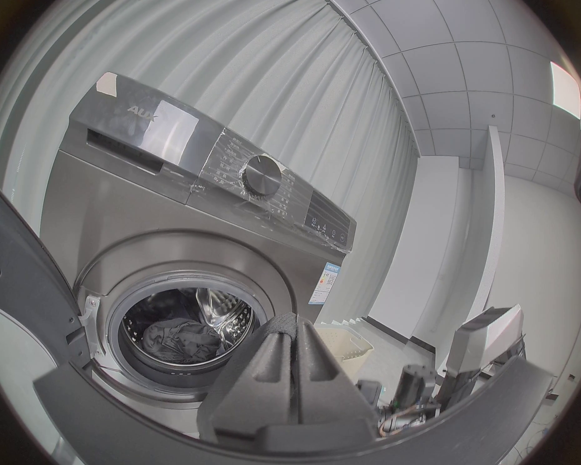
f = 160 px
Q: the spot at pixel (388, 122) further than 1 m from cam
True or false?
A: true
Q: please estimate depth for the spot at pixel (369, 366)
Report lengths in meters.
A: 1.016 m
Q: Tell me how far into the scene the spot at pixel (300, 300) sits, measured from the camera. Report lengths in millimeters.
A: 350 mm
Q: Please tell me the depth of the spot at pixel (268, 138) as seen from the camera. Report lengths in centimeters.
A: 78.3 cm
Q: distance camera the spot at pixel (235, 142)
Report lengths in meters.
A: 0.206 m
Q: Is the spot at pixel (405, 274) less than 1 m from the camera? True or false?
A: false
